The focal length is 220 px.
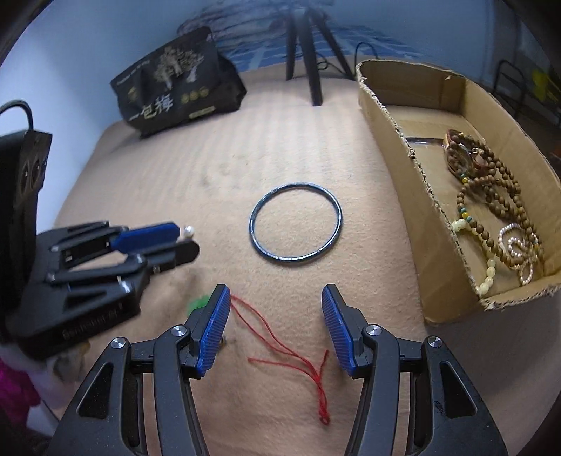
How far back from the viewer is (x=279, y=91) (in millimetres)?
296

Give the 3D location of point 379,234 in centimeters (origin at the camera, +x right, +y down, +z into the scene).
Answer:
(7.4, 0.1, 14.0)

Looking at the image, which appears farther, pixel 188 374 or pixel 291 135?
pixel 291 135

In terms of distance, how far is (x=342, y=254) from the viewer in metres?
0.140

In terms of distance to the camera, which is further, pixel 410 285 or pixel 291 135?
pixel 291 135

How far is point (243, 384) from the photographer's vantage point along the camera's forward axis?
111mm

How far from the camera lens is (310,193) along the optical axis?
0.563ft

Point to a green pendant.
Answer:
(198, 302)

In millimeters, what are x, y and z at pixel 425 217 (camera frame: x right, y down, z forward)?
(77, -8, 91)

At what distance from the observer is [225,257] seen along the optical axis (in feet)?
0.525

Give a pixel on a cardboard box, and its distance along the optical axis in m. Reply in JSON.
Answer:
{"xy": [396, 140], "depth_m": 0.109}

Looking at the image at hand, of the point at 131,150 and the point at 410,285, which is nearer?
the point at 410,285

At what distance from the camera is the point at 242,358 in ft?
0.395

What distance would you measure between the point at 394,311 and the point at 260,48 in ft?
2.902

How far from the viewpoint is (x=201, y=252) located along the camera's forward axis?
0.168 metres

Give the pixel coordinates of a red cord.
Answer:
(281,346)

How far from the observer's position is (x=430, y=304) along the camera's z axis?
0.313 feet

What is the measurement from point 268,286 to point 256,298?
0.037 feet

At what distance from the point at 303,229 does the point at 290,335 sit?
7.5cm

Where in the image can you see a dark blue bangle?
(295,227)

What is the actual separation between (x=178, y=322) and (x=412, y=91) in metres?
0.346
